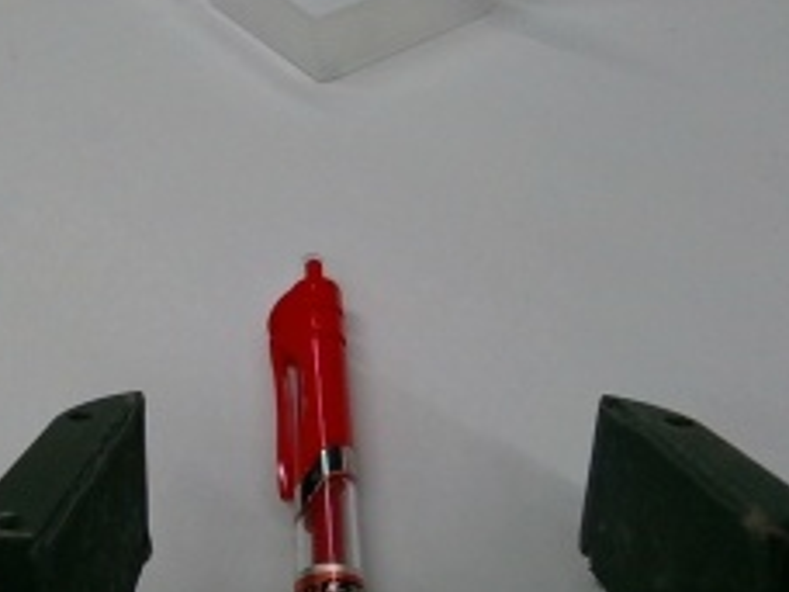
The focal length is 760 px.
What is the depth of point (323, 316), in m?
0.155
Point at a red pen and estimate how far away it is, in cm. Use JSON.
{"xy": [306, 320], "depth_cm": 15.5}
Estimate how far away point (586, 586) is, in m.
0.126
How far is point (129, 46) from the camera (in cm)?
25.0
